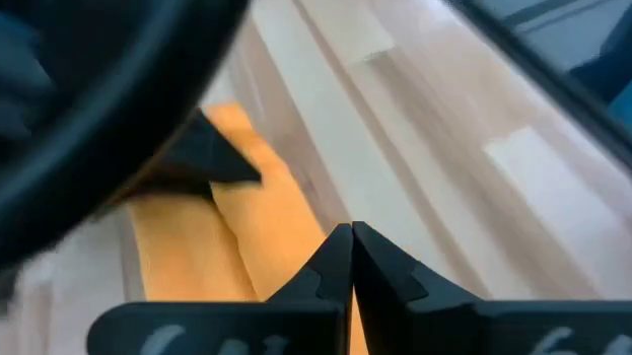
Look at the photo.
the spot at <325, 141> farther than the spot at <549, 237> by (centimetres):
5
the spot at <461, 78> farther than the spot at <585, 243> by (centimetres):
6
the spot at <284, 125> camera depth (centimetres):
22
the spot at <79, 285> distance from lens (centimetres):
19
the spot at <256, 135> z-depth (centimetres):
21
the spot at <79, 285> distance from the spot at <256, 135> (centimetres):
14
